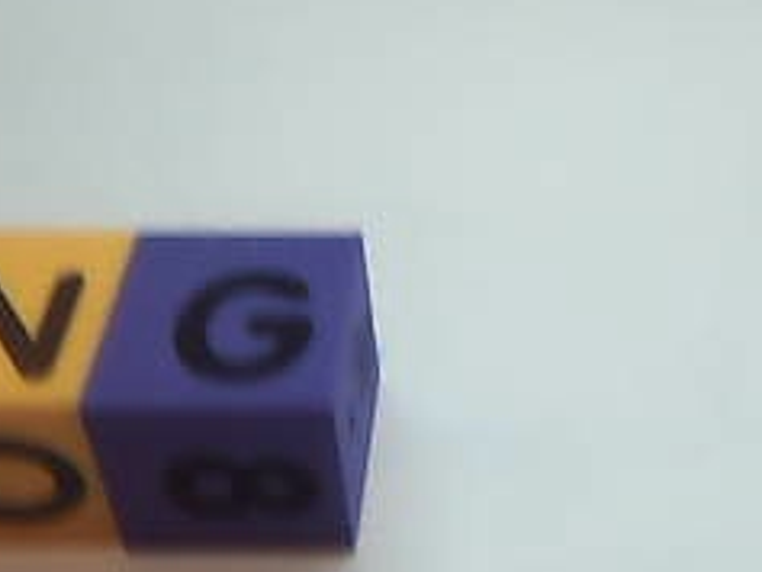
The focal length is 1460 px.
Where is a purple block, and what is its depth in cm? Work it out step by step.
Pixel: (233, 393)
Endpoints: (231, 236), (231, 541)
Size in the image = 541 - 236 = 305 px
True size ~ 6.5 cm
Distance = focal length * true size / size in the image = 1460 * 6.5 / 305 = 31.1 cm
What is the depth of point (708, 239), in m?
0.393
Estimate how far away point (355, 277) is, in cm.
31.8
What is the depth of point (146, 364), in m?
0.295
